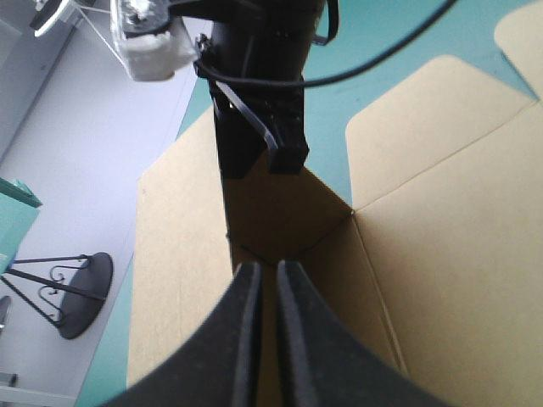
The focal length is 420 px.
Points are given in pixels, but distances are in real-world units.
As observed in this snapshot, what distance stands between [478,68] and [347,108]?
0.141m

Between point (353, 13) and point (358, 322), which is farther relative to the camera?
point (353, 13)

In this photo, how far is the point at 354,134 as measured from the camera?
456 millimetres

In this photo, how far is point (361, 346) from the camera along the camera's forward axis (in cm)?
7.7

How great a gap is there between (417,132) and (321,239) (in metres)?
0.138

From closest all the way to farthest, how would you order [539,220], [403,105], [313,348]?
[313,348] < [539,220] < [403,105]

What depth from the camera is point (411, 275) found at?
1.113ft

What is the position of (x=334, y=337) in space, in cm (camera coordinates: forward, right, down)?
(7.9, 1.3, 2.9)

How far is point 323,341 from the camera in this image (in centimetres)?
7.7

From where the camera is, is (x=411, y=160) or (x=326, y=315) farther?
(x=411, y=160)

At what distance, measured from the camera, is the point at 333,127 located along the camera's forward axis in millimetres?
490

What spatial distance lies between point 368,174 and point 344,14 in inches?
10.77

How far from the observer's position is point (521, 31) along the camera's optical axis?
1.250 feet

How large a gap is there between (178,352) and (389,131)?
38.7 cm

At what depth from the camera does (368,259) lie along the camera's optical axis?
371 millimetres

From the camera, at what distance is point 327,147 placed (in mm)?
479

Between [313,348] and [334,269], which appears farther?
[334,269]

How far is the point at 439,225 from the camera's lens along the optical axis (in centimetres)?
34.5

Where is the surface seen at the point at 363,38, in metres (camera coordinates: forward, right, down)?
(0.527, 0.120, -0.181)

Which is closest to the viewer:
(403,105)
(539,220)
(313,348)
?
(313,348)

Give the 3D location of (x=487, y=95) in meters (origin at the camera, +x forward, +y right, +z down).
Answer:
(0.373, 0.193, -0.077)

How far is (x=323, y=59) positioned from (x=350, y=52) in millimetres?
43

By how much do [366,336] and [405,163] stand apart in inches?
6.32
